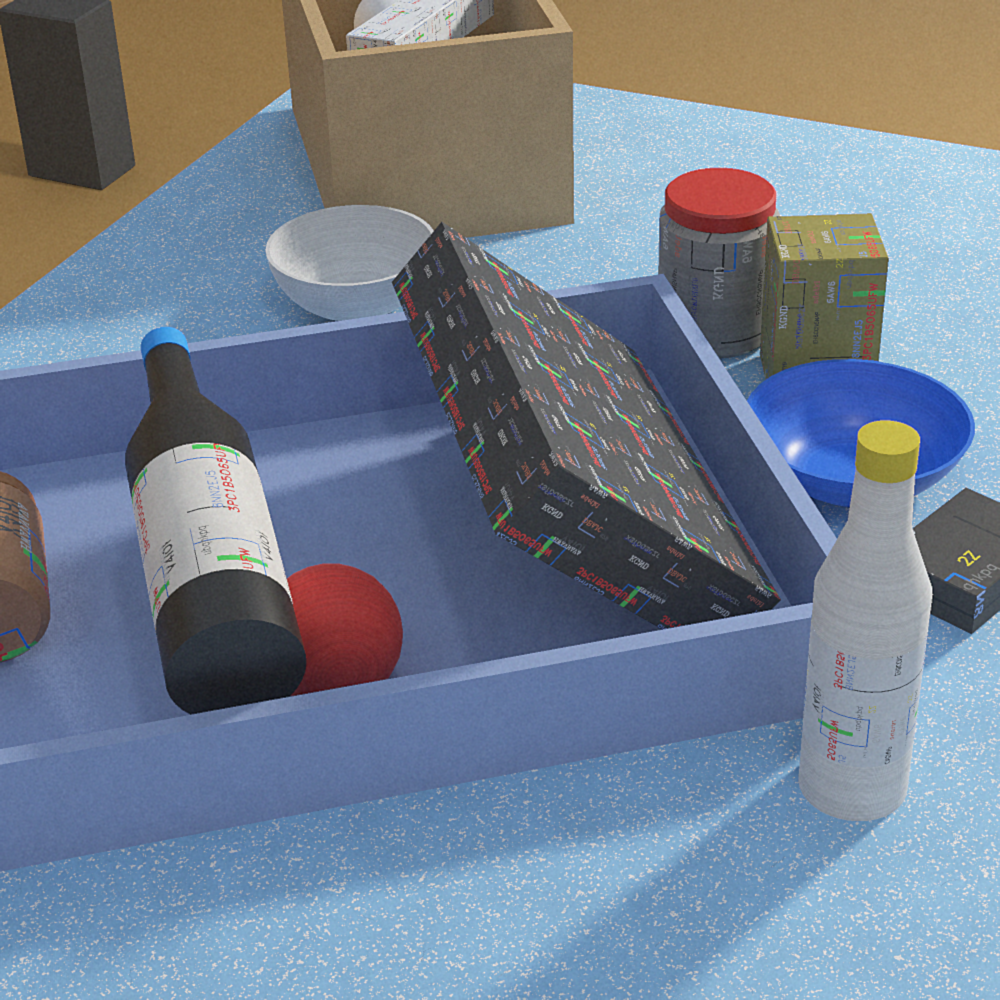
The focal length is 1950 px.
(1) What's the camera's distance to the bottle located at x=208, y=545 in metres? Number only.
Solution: 1.06
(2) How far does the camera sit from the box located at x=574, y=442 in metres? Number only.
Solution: 1.11
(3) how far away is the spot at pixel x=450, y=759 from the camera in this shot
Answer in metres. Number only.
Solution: 1.08
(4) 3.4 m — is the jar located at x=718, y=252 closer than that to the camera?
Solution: Yes.
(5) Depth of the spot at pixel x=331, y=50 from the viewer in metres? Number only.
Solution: 1.52
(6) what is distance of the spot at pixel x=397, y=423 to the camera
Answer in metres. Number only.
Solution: 1.39
